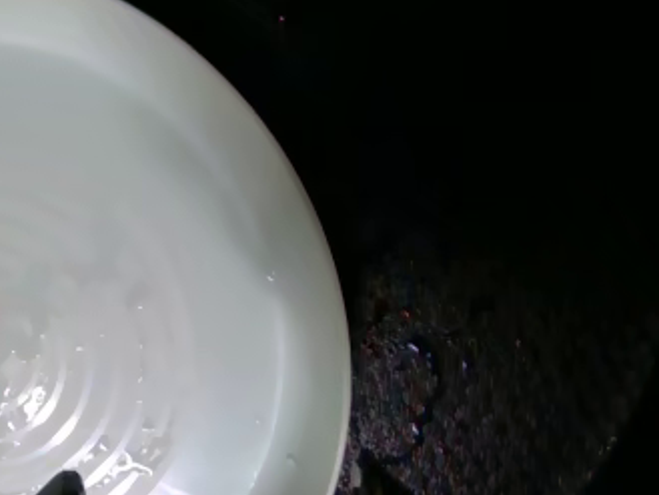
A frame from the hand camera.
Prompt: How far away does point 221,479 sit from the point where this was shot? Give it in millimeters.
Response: 155 millimeters from the camera.

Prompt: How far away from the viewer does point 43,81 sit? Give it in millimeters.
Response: It's roughly 141 millimeters from the lens.

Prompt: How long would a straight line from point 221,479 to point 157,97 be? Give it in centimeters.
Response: Close to 9.2 centimeters.

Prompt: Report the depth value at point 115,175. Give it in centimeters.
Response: Around 14.5 centimeters.

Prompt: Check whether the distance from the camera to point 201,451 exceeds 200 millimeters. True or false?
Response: false

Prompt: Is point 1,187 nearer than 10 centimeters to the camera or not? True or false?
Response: false

